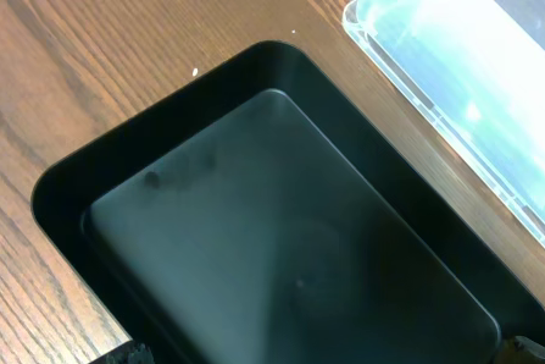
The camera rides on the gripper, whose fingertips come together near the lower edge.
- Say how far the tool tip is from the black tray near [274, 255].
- I'd put it at 0.165 m.
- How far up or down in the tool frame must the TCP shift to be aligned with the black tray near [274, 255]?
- Shift 0.061 m down.
